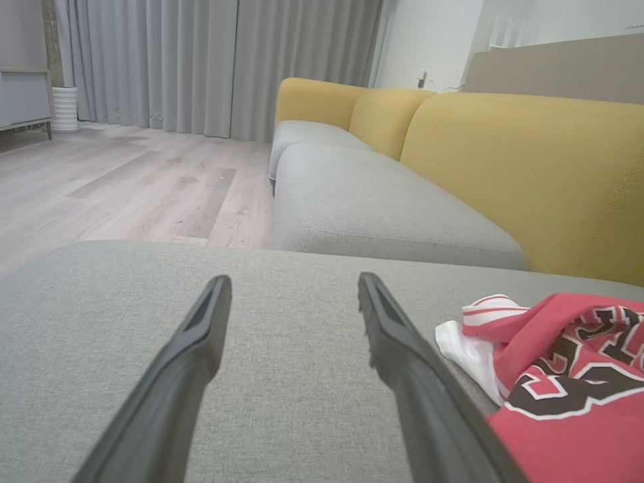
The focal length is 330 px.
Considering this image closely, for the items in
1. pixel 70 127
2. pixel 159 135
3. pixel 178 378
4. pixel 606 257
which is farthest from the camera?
pixel 159 135

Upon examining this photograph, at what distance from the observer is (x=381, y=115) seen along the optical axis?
6.710ft

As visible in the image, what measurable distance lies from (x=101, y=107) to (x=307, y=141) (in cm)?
296.2

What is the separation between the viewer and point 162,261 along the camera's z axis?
406 millimetres

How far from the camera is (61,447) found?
0.598 feet

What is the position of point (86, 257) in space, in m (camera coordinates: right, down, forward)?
(-0.304, 0.020, 0.393)

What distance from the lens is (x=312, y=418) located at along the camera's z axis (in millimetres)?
233

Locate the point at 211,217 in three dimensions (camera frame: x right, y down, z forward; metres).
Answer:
(-0.521, -0.116, 1.512)

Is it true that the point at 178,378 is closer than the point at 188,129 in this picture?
Yes

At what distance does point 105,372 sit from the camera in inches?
9.28

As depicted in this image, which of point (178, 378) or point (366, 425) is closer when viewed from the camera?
point (178, 378)

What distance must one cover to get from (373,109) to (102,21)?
294.7 centimetres

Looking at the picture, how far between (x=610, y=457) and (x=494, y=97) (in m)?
1.265

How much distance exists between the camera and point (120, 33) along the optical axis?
123.05 inches

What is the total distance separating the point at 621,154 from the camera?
2.253 feet

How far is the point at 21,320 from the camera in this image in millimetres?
274

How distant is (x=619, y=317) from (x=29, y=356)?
0.434m

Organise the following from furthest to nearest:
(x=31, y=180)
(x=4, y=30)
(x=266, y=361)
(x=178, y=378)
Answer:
(x=4, y=30) > (x=31, y=180) > (x=266, y=361) > (x=178, y=378)

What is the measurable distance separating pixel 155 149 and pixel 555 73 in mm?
2658

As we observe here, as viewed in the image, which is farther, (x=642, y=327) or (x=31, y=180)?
(x=31, y=180)

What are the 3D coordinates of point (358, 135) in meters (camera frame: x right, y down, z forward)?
(0.268, -0.791, 2.518)

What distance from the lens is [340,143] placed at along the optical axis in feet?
6.175

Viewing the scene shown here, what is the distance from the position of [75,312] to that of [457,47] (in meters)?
2.248
